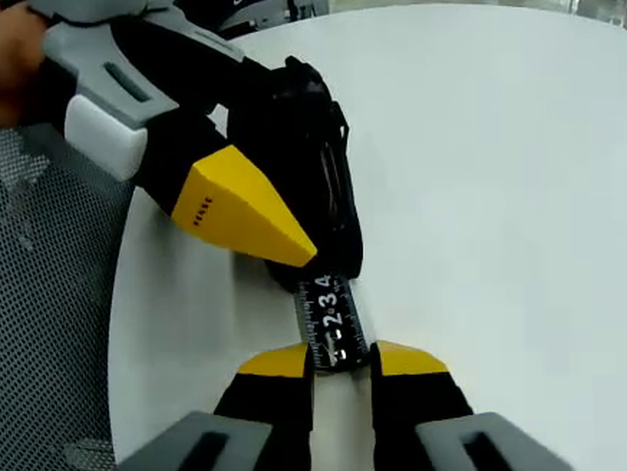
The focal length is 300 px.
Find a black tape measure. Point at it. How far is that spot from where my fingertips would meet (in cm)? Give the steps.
Where the fingertips would meet: pixel (354, 341), depth ≈ 12.5 cm
Black tape measure: pixel (326, 306), depth ≈ 12.4 cm
Ahead = object depth - fingertip depth = 12.4 - 12.5 = -0.1 cm
Right of the fingertips ≈ -1.2 cm
Down from the fingertips ≈ -1.8 cm
Distance = sqrt(ahead^2 + right^2 + down^2) = sqrt((-0.1)^2 + (-1.2)^2 + (-1.8)^2) = 2.2 cm
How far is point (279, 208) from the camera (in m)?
0.097
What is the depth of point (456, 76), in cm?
26.7
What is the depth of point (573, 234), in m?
0.148
